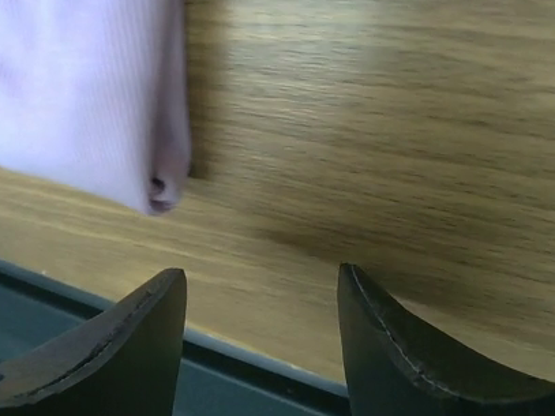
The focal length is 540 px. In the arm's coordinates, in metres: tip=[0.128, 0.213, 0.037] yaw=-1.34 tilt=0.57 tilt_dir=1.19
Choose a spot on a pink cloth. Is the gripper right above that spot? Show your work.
Pink cloth: pixel (11, 7)
Spot straight below the gripper: (287, 248)
Offset right in the image ≈ -0.061 m
Offset up in the image ≈ 0.069 m
Image right, in the arm's axes = (cos(yaw), sin(yaw)) = (cos(-1.34), sin(-1.34)) = (0.229, -0.973)
Image up, in the arm's axes = (-sin(yaw), cos(yaw)) = (0.973, 0.229)
Move = offset right × image right + offset up × image up = -0.061 × (0.229, -0.973) + 0.069 × (0.973, 0.229) = (0.053, 0.075) m
Goal = tip + move = (0.128, 0.213) + (0.053, 0.075) = (0.181, 0.288) m
Length of the move = √(0.053² + 0.075²) = 0.092 m
Lined up (within 0.02 m)? 0.092 ≥ 0.02, so no
